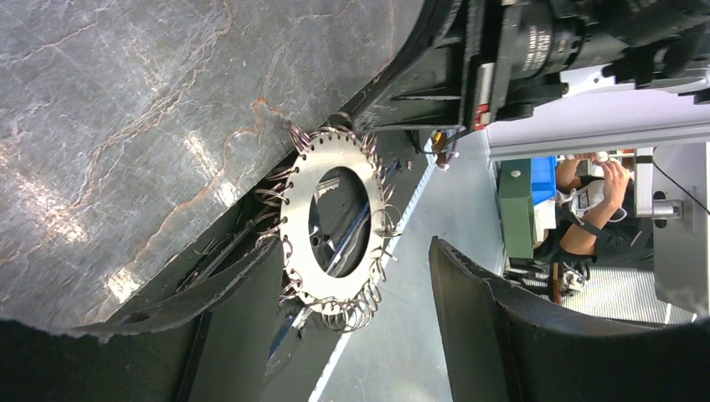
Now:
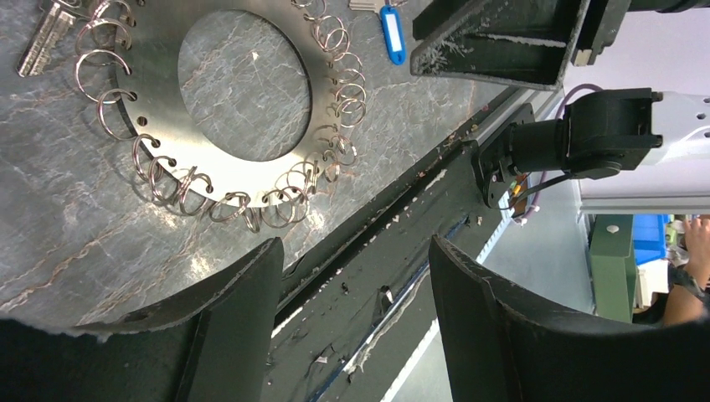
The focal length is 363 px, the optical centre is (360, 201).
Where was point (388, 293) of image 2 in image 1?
[329, 242]
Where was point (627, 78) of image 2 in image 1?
hidden
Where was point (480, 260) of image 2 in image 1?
[412, 207]
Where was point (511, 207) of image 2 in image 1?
[434, 152]
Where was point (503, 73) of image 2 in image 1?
moved
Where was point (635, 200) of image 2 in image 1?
[532, 145]
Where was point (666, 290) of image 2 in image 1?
[554, 226]
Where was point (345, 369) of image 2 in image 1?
[294, 325]
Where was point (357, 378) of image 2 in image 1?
[307, 332]
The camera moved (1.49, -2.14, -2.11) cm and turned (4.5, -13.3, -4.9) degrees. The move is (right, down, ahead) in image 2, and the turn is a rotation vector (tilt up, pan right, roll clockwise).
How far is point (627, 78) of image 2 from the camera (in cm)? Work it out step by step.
Match in image 1: hidden, so can't triangulate
Estimated depth ≈ 60.8 cm
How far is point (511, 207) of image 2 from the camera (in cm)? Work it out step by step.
Match in image 1: (434, 152)
Lens distortion: small
Corrected for the turn = (434, 152) rotated by (-4.5, 13.3, 4.9) degrees = (530, 189)
Shift in x = 530 − 511 = 19 px
Pixels from centre = 530 − 360 = 170 px
Depth = (focal length × move right − pixels from centre × move ahead) / shift = (363 × 1.49 − 170 × (-2.11)) / 19 = (540.87 − (-358.7)) / 19 = 899.57 / 19 = 47.3 cm
